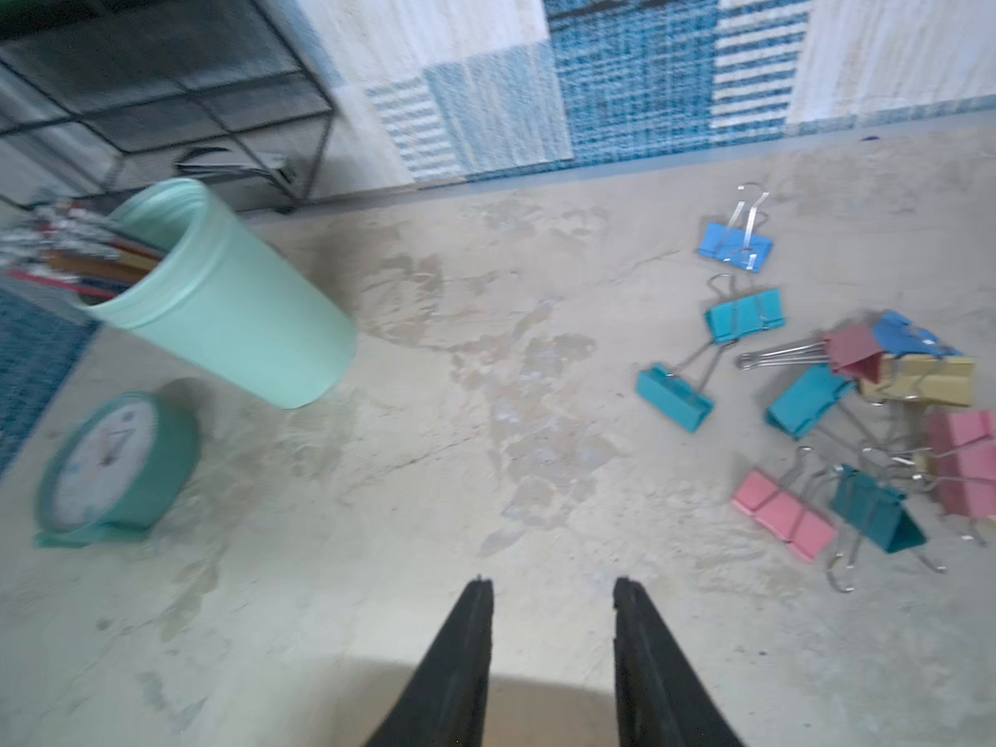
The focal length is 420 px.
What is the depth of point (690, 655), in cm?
24.1
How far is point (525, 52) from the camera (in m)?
0.387
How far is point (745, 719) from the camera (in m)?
0.224
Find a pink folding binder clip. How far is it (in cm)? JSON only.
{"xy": [764, 499], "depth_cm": 25.4}
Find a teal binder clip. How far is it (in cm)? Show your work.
Pixel: (743, 315)
Edges: (707, 311), (780, 296)
Apparent size = sqrt((780 - 707)^2 + (311 - 296)^2) = 75 px
Real size: about 5.3 cm
Distance from the camera = focal length * real size / apparent size = 420 * 5.3 / 75 = 29.7 cm
